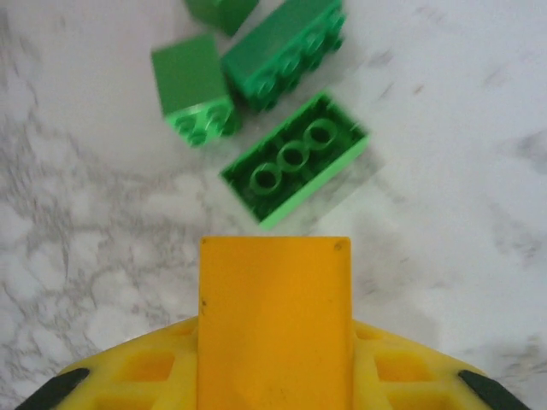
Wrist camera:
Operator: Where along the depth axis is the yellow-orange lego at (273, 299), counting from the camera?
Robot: The yellow-orange lego at (273, 299) has a depth from the camera of 68 mm.
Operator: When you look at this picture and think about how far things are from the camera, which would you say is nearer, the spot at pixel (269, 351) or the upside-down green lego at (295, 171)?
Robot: Checking the spot at pixel (269, 351) against the upside-down green lego at (295, 171), the one with less depth is the spot at pixel (269, 351).
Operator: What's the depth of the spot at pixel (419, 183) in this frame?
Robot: Looking through the camera, the spot at pixel (419, 183) is about 164 mm away.
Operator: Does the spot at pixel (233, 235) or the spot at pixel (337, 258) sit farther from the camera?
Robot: Of the pair the spot at pixel (233, 235) and the spot at pixel (337, 258), the one farther out is the spot at pixel (233, 235).
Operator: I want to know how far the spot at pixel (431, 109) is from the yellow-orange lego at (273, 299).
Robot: In the real scene, the spot at pixel (431, 109) and the yellow-orange lego at (273, 299) are separated by 148 mm, point to point.
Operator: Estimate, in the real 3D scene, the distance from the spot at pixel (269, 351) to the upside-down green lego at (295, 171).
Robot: Between the spot at pixel (269, 351) and the upside-down green lego at (295, 171), the distance is 96 mm.
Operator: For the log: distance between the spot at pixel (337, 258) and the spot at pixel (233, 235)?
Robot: The spot at pixel (337, 258) and the spot at pixel (233, 235) sit about 107 mm from each other.
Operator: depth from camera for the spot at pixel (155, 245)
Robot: The camera is separated from the spot at pixel (155, 245) by 174 mm.
